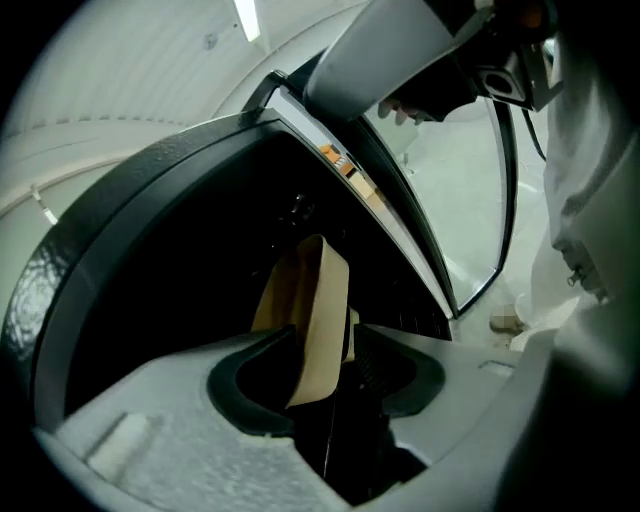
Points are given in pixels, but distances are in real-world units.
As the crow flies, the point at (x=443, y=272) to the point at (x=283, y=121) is 16.9 inches.
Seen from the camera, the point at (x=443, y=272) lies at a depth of 12.2 inches.
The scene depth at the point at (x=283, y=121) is 5.1 inches.
